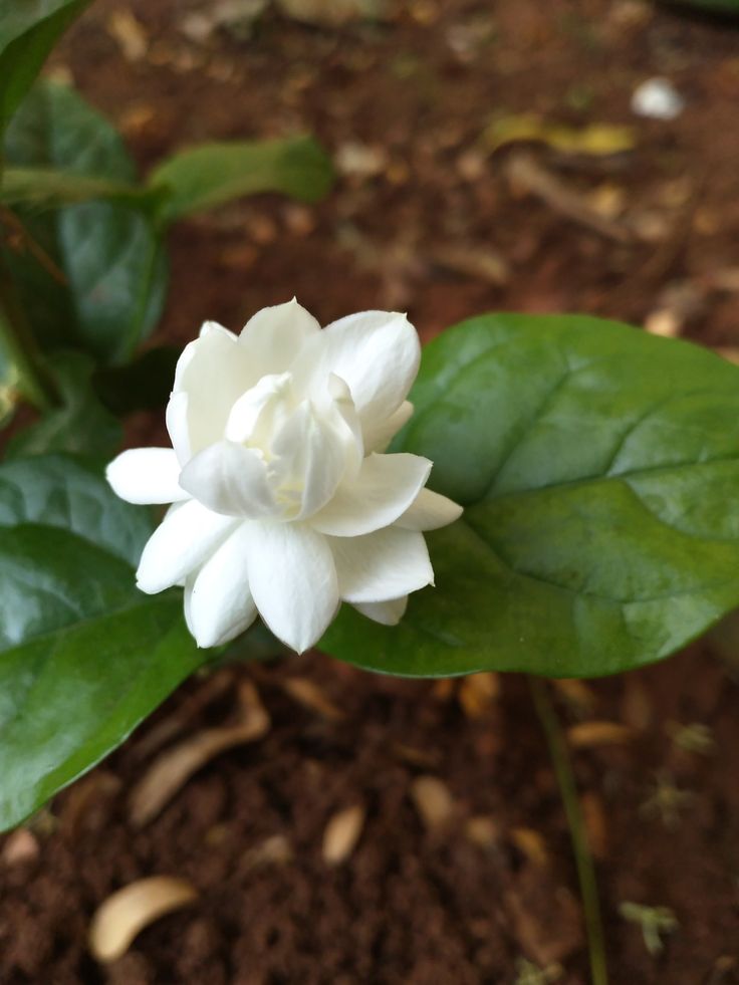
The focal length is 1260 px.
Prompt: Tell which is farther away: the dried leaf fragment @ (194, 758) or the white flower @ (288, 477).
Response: the dried leaf fragment

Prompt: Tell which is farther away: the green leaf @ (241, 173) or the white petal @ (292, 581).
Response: the green leaf

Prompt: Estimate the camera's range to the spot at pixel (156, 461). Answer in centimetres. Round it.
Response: 15 cm

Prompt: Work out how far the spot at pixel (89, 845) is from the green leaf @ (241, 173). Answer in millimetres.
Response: 114 mm

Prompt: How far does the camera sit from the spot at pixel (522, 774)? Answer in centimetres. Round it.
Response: 22 cm

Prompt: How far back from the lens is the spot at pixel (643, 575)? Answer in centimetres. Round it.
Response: 15 cm

